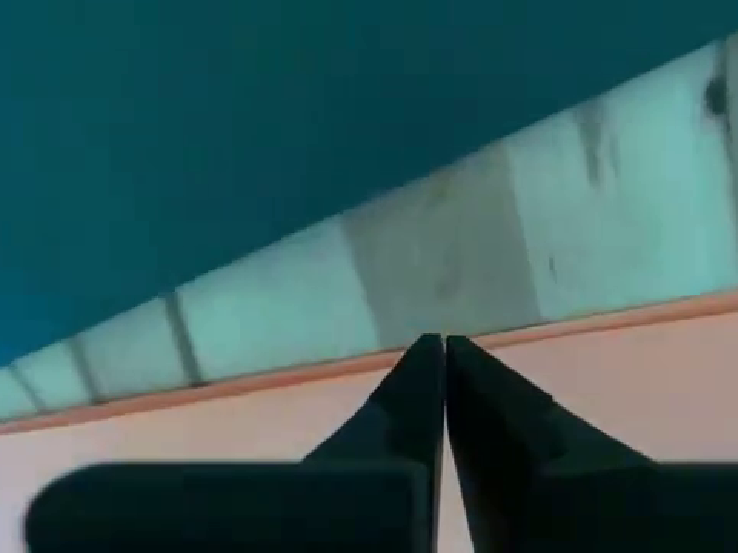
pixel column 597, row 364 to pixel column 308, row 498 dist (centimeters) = 11.9
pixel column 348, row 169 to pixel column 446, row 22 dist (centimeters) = 4.1
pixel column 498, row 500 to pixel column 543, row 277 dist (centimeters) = 7.2
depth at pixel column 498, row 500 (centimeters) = 7.0
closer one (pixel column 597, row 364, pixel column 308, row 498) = pixel column 308, row 498
